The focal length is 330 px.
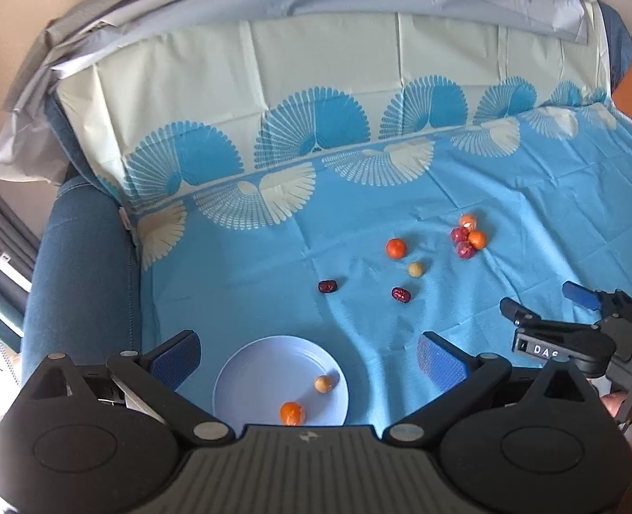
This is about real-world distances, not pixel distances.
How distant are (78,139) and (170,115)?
0.209 meters

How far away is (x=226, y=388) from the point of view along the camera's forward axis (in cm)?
45.5

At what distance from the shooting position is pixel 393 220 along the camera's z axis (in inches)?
24.62

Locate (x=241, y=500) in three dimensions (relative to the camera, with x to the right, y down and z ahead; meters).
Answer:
(-0.012, 0.039, 0.042)

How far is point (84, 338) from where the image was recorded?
392mm

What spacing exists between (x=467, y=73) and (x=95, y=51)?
82.4 cm

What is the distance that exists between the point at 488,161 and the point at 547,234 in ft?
0.773

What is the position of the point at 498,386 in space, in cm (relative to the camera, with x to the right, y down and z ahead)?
(5.1, 3.6, 7.9)

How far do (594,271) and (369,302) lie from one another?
47.8 cm

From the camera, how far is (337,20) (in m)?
0.538

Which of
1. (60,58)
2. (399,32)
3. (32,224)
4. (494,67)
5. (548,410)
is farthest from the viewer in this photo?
(32,224)

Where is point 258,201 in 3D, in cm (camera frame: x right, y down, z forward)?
(-12.1, -11.6, 68.5)

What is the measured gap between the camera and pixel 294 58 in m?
0.571

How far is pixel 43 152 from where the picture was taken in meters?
0.505

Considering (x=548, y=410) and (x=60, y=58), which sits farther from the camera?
(x=60, y=58)

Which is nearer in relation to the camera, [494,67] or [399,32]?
[399,32]

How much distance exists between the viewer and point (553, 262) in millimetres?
523

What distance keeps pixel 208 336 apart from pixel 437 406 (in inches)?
19.89

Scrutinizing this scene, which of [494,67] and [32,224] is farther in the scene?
[32,224]

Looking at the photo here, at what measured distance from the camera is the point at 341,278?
1.868 feet

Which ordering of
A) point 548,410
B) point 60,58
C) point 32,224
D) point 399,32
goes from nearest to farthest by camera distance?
point 548,410, point 60,58, point 399,32, point 32,224

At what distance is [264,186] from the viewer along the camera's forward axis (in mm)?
702

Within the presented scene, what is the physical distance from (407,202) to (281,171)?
27.9 cm
